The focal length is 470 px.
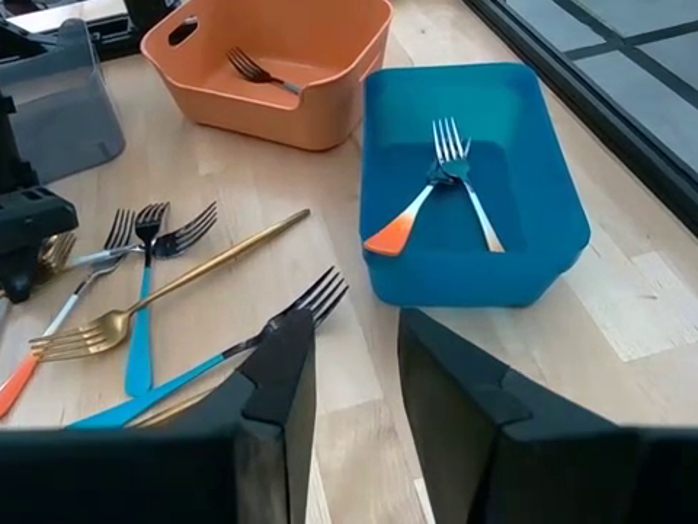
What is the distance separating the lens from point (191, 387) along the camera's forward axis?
29.3cm

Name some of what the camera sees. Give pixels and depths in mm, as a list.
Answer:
- orange tray [325, 109]: 372 mm
- blue tray [528, 162]: 357 mm

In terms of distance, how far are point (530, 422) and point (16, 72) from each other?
583 millimetres

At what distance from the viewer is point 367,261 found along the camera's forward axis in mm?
287

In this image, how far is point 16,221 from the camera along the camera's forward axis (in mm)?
258

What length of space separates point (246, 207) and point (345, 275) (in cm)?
10.7

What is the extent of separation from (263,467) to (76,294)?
0.34 meters

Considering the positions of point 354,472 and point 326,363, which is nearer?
point 354,472

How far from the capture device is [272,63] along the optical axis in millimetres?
504

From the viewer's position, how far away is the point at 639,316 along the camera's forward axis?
1.021ft

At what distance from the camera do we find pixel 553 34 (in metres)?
2.03

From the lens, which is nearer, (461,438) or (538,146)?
(461,438)

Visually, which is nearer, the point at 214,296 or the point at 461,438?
the point at 461,438

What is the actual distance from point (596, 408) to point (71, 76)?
21.66 inches

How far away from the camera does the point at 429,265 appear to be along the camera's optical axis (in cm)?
27.5

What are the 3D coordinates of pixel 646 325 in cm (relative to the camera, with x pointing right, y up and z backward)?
(18.2, -3.9, -30.7)

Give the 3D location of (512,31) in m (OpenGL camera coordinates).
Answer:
(0.165, 0.234, -0.497)

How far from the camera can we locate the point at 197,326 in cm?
32.0
